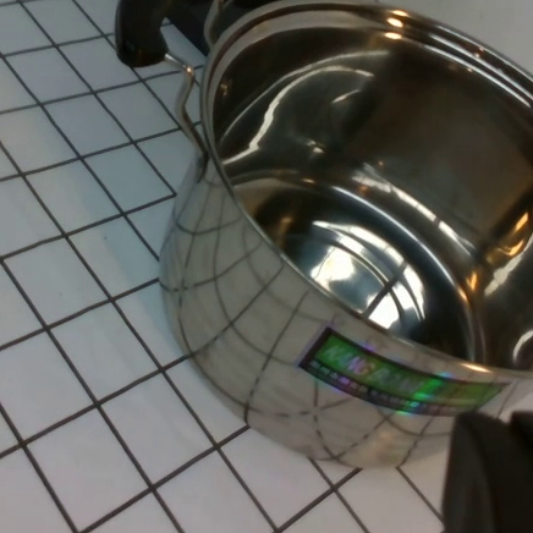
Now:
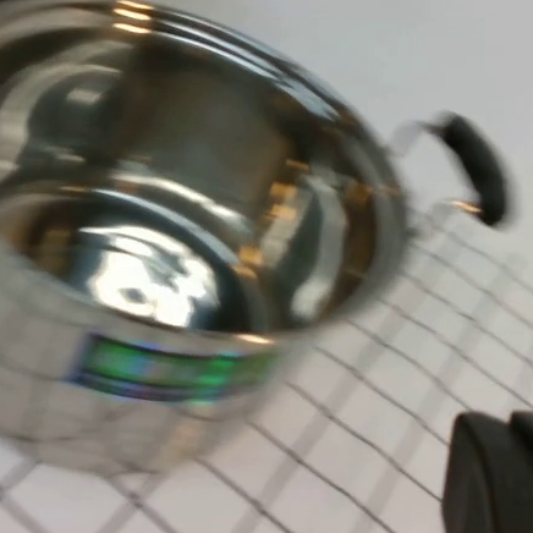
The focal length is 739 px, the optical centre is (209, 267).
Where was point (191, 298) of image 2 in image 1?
[399, 309]
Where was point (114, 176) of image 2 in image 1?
[349, 176]
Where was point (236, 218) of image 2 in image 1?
[460, 240]
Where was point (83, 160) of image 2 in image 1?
[322, 155]
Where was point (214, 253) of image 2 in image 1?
[433, 271]
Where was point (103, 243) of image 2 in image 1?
[330, 239]
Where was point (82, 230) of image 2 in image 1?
[312, 223]
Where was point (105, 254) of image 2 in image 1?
[330, 250]
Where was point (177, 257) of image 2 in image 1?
[396, 267]
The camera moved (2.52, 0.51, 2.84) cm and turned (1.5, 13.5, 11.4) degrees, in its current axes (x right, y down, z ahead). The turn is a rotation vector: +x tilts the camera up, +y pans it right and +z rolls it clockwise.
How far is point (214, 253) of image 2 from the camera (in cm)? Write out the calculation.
Same point in image 1: (433, 271)
Lens distortion: small
Corrected for the turn = (433, 271) rotated by (-1.5, -13.5, -11.4) degrees = (252, 264)
Parallax in x = 252 - 214 = 38 px
Pixels from centre = 252 - 209 = 43 px
Depth = (focal length * move right - pixels from centre * move ahead) / parallax = (739 * 2.52 - 43 * 2.84) / 38 = (1862.28 - 122.12) / 38 = 1740.16 / 38 = 45.8 cm
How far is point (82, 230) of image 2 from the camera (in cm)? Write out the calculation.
Same point in image 1: (312, 223)
Lens distortion: small
Corrected for the turn = (312, 223) rotated by (-1.5, -13.5, -11.4) degrees = (129, 240)
Parallax in x = 129 - 82 = 47 px
Pixels from centre = 129 - 209 = -80 px
Depth = (focal length * move right - pixels from centre * move ahead) / parallax = (739 * 2.52 - (-80) * 2.84) / 47 = (1862.28 - (-227.2)) / 47 = 2089.48 / 47 = 44.5 cm
